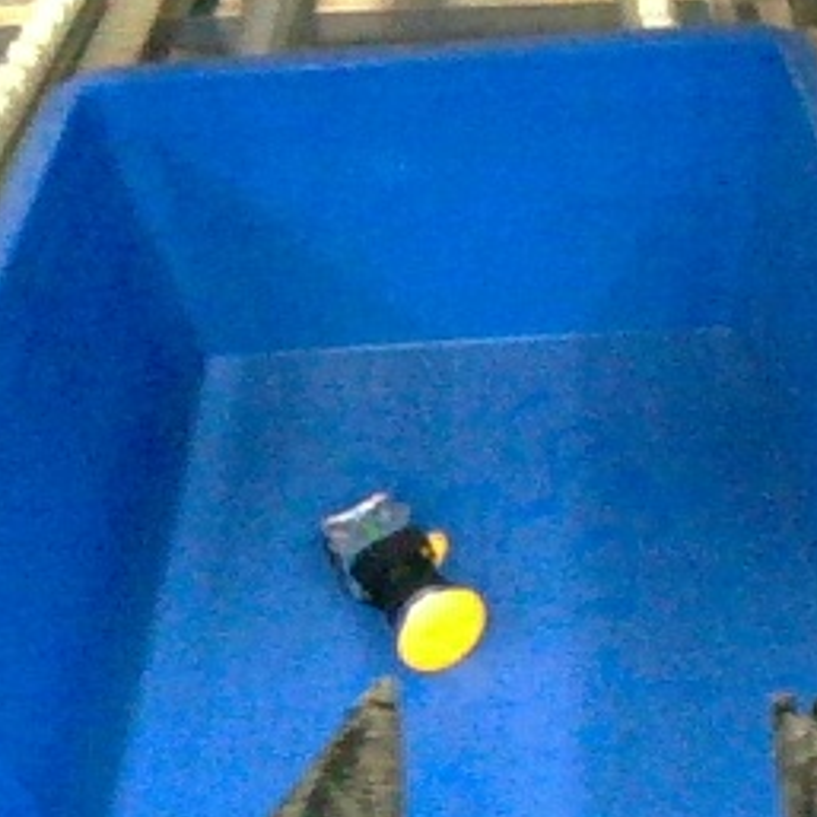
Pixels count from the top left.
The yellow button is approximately 3.4 centimetres in width.
